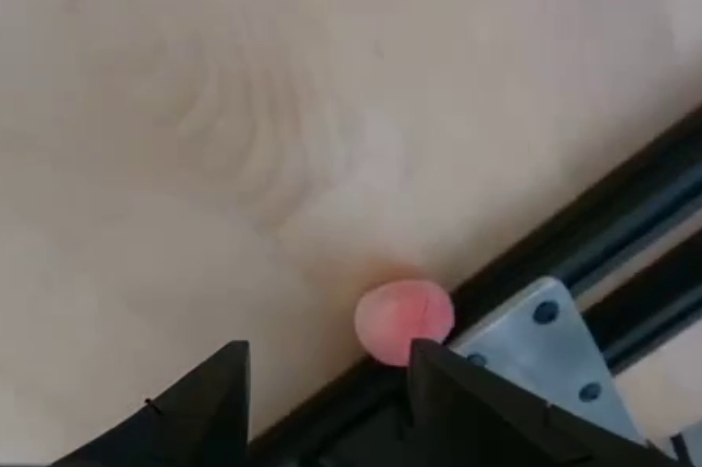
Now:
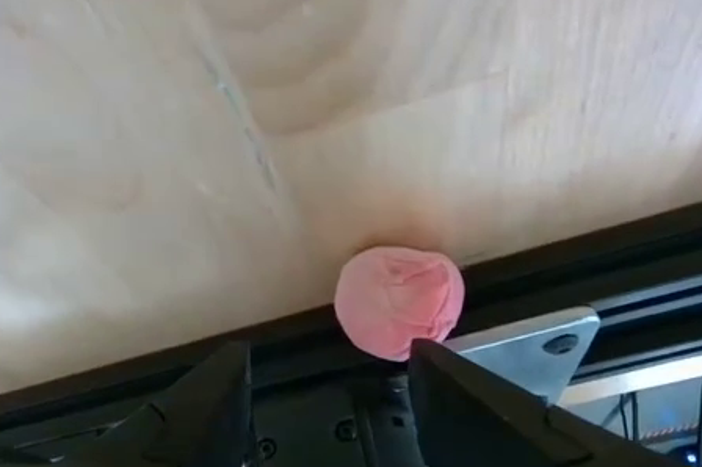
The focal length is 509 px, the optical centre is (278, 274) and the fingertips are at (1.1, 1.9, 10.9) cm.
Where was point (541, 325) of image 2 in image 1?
[520, 303]
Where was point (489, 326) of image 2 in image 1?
[480, 317]
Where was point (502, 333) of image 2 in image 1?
[490, 318]
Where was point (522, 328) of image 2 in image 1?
[508, 311]
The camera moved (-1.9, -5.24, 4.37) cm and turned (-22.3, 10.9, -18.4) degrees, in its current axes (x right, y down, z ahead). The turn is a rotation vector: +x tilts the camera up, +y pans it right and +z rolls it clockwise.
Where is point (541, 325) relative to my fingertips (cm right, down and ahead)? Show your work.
Match in image 1: (520, 303)
Lens distortion: small
Corrected for the turn = (520, 303) rotated by (22.3, -10.9, 18.4) degrees = (426, 165)
Shift in y = 165 - 325 = -160 px
Pixels from centre = 165 - 274 = -109 px
Depth = (focal length * move down - pixels from centre * move ahead) / shift = (509 * (-5.24) - (-109) * 4.37) / (-160) = (-2667.16 - (-476.33)) / (-160) = -2190.83 / (-160) = 13.7 cm
Right of the camera = (x - centre x) * depth / focal length = (541 - 278) * 13.7 / 509 = 7.1 cm
Down from the camera = (y - centre y) * depth / focal length = (325 - 274) * 13.7 / 509 = 1.4 cm
Offset = (right, down, depth) - fingertips = (7.1, 1.4, 13.7) - (1.1, 1.9, 10.9) = (6.0, -0.5, 2.8) cm
Between the fingers? no
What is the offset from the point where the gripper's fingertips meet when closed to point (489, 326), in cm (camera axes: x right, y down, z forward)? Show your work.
Match in image 1: (480, 317)
Lens distortion: small
Corrected for the turn = (480, 317) rotated by (22.3, -10.9, 18.4) degrees = (387, 166)
Shift in y = 166 - 326 = -160 px
Pixels from centre = 166 - 274 = -108 px
Depth = (focal length * move down - pixels from centre * move ahead) / shift = (509 * (-5.24) - (-108) * 4.37) / (-160) = (-2667.16 - (-471.96)) / (-160) = -2195.2 / (-160) = 13.7 cm
Right of the camera = (x - centre x) * depth / focal length = (489 - 278) * 13.7 / 509 = 5.7 cm
Down from the camera = (y - centre y) * depth / focal length = (326 - 274) * 13.7 / 509 = 1.4 cm
Offset = (right, down, depth) - fingertips = (5.7, 1.4, 13.7) - (1.1, 1.9, 10.9) = (4.6, -0.5, 2.8) cm
Between the fingers? no
